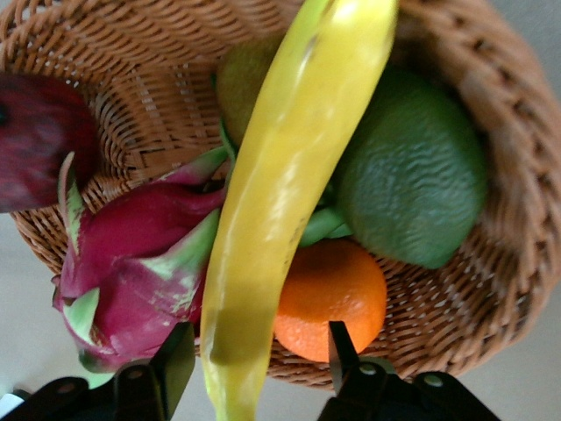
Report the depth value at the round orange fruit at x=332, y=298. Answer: Around 173 millimetres.
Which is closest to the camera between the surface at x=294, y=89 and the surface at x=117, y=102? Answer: The surface at x=294, y=89 sits closer.
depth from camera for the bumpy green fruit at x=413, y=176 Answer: I'd say 126 millimetres.
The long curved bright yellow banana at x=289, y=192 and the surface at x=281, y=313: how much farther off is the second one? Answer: Looks like 47 millimetres.
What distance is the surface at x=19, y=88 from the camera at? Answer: About 188 millimetres from the camera.
